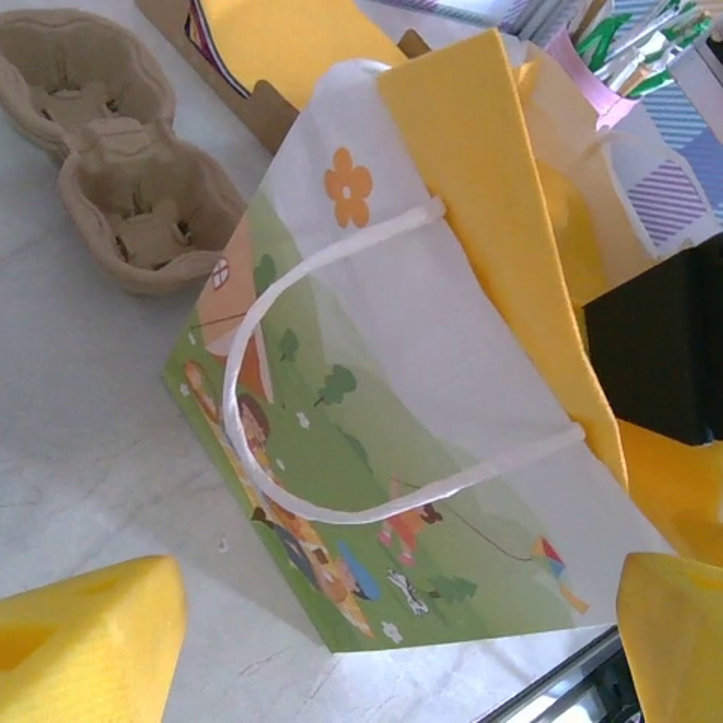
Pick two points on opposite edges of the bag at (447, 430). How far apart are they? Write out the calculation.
Physical span ≈ 20.3 cm
Edges: (291, 130), (551, 628)
Apparent span = √((551 - 291)² + (628 - 130)²) = 562 px
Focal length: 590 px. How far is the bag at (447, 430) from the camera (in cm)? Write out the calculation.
Distance = focal length · physical span / apparent span = 590 · 20.3 / 562 = 21.3 cm
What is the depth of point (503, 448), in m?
0.179
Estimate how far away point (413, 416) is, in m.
0.206
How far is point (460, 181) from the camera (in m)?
0.159
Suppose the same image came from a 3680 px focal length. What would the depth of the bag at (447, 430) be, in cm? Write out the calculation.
Distance = focal length · physical span / apparent span = 3680 · 20.3 / 562 = 132.9 cm
